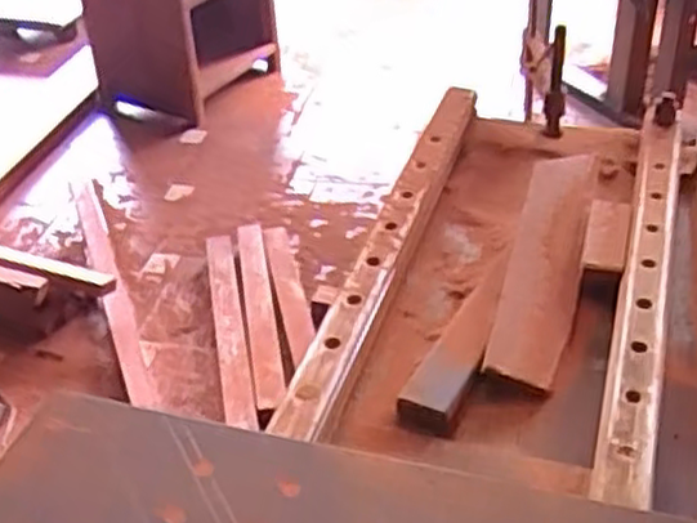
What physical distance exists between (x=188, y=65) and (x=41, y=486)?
194.0cm

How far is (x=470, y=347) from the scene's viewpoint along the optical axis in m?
0.69

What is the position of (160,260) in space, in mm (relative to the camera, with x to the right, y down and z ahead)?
(-418, -1, 2118)

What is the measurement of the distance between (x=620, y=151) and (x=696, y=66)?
78.28 inches

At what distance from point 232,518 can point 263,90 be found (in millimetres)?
2376

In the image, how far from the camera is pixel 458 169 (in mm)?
906

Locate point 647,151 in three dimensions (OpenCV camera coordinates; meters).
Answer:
(0.275, -0.102, 0.868)

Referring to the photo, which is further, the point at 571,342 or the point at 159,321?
the point at 159,321

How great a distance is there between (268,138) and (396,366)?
189.8 cm

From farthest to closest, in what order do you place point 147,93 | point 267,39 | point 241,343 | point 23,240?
point 267,39 → point 147,93 → point 23,240 → point 241,343

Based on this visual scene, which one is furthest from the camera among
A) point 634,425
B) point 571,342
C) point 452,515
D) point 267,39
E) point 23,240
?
point 267,39

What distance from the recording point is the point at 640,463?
571mm

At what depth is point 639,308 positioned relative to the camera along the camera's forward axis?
68.8cm

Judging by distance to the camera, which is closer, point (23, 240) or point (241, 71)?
point (23, 240)

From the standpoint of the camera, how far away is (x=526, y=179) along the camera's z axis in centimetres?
86.5

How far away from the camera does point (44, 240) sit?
2196mm

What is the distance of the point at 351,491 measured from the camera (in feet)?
1.75

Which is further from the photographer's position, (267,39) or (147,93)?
(267,39)

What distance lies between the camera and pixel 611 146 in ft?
3.01

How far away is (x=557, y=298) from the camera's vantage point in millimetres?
722

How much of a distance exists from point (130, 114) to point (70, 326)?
90.2cm

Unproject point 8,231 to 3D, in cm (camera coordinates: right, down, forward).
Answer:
(-80.7, -7.2, 227.2)

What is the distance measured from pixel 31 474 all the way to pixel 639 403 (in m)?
0.38
